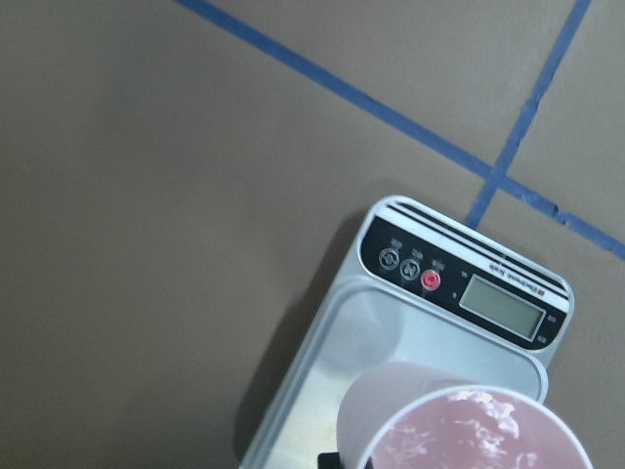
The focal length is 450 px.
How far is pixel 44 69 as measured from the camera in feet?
0.88

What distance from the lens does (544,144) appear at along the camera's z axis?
0.31m

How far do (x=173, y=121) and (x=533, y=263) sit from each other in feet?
0.79

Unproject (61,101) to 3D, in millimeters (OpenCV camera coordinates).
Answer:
(-149, -81, 268)

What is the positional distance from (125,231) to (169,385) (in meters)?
0.10

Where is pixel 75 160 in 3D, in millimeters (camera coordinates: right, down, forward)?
(-141, -46, 271)

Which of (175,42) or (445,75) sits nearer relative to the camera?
(175,42)

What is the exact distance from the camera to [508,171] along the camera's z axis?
305mm

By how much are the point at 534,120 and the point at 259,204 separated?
19.3 centimetres

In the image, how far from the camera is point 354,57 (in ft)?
0.95

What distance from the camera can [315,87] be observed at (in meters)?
0.29

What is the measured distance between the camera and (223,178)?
0.923ft

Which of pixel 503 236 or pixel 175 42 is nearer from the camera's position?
pixel 175 42

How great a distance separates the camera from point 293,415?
0.856 feet

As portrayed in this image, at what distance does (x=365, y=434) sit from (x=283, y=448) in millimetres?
109

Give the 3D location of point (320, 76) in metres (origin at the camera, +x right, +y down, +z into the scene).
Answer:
(0.005, -0.101, 0.287)

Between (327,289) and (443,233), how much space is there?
0.264ft

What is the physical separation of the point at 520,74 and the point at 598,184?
0.09m

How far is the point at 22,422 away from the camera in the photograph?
27.2 cm

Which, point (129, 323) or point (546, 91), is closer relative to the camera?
point (129, 323)

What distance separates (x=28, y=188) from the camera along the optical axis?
0.879 ft
